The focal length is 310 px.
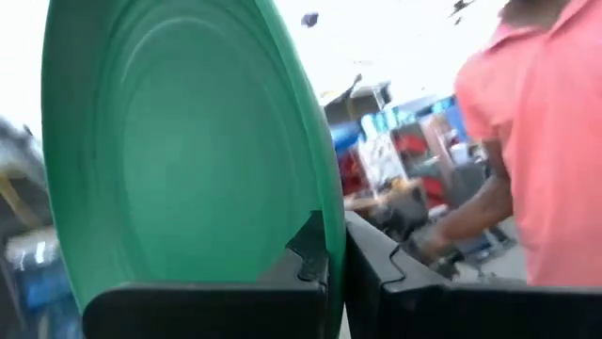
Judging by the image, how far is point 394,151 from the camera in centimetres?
400.1

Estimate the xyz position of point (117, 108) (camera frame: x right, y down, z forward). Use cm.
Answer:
(-11.0, -3.8, 17.8)

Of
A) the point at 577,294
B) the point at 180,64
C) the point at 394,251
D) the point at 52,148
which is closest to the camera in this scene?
the point at 577,294

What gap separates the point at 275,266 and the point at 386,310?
0.024 meters

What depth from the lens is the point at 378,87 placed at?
413.2 cm

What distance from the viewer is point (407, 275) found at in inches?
2.40

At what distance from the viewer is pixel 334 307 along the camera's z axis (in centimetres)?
7.5

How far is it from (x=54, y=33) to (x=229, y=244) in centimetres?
14.9

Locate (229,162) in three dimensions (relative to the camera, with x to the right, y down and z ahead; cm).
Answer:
(-3.5, -0.5, 14.3)

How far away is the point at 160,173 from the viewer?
16.7cm

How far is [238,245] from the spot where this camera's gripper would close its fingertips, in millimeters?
59

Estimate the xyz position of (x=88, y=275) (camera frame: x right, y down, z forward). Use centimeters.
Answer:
(-12.6, 6.0, 17.6)

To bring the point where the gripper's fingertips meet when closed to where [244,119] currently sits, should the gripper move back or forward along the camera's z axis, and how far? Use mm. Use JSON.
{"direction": "forward", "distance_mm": 26}

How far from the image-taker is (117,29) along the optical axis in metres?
0.165

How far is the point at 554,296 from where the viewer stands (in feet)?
0.112

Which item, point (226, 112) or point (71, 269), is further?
point (71, 269)

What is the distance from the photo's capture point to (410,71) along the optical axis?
3978mm

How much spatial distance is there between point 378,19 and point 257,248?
12.862 feet

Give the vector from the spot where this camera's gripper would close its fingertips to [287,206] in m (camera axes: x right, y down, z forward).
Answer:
(-0.017, -0.004, 0.020)

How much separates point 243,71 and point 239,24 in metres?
0.018

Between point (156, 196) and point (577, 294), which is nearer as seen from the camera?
point (577, 294)

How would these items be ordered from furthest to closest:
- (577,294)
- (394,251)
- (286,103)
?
(286,103) → (394,251) → (577,294)

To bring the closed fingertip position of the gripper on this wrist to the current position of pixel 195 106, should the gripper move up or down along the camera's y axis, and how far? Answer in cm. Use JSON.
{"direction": "up", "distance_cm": 5.1}

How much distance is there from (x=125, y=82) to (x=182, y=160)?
61 millimetres

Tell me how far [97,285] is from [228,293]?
0.188 metres

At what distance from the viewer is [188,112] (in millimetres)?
151

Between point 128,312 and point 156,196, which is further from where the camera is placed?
point 156,196
